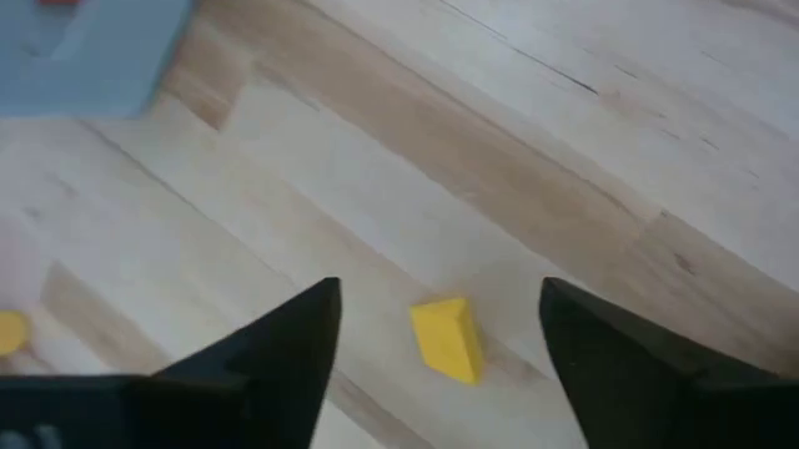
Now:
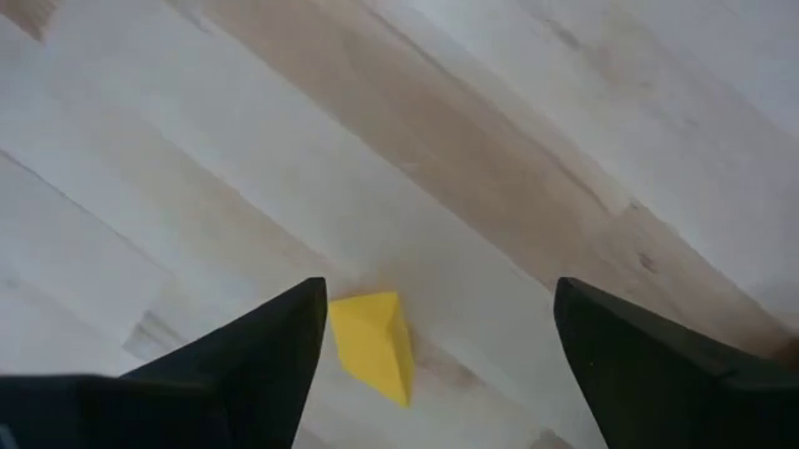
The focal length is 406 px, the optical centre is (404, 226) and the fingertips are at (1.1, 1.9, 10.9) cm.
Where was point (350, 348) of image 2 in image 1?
[430, 346]
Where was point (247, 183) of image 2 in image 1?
[349, 217]
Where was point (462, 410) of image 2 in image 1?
[527, 402]
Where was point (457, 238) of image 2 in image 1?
[512, 252]
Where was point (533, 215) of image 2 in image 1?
[575, 229]
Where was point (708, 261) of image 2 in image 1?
[743, 258]
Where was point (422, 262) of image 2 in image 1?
[485, 273]
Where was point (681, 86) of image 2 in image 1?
[690, 114]
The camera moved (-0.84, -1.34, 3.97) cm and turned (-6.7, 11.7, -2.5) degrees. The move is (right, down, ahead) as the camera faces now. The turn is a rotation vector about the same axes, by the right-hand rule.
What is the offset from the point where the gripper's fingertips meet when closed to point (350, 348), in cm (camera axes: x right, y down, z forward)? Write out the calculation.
In image 1: (430, 346)
Lens distortion: small
Corrected for the turn = (430, 346) rotated by (6.7, -11.7, 2.5) degrees = (343, 296)
Disparity in y = 296 - 348 = -52 px
Pixels from centre = 296 - 226 = 70 px
Depth = (focal length * move down - pixels from centre * move ahead) / disparity = (406 * (-1.34) - 70 * 3.97) / (-52) = (-544.04 - 277.9) / (-52) = -821.94 / (-52) = 15.8 cm
Right of the camera = (x - centre x) * depth / focal length = (350 - 404) * 15.8 / 406 = -2.1 cm
Down from the camera = (y - centre y) * depth / focal length = (348 - 226) * 15.8 / 406 = 4.7 cm
Offset = (right, down, depth) - fingertips = (-2.1, 4.7, 15.8) - (1.1, 1.9, 10.9) = (-3.2, 2.8, 4.9) cm
If I closed now, would that point be between the fingertips? no
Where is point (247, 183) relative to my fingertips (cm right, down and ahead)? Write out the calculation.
In image 1: (349, 217)
Lens distortion: small
Corrected for the turn = (349, 217) rotated by (6.7, -11.7, 2.5) degrees = (261, 163)
Disparity in y = 163 - 183 = -20 px
Pixels from centre = 163 - 226 = -63 px
Depth = (focal length * move down - pixels from centre * move ahead) / disparity = (406 * (-1.34) - (-63) * 3.97) / (-20) = (-544.04 - (-250.11)) / (-20) = -293.93 / (-20) = 14.7 cm
Right of the camera = (x - centre x) * depth / focal length = (247 - 404) * 14.7 / 406 = -5.7 cm
Down from the camera = (y - centre y) * depth / focal length = (183 - 226) * 14.7 / 406 = -1.6 cm
Offset = (right, down, depth) - fingertips = (-5.7, -1.6, 14.7) - (1.1, 1.9, 10.9) = (-6.8, -3.5, 3.8) cm
If I closed now, would that point be between the fingertips? no
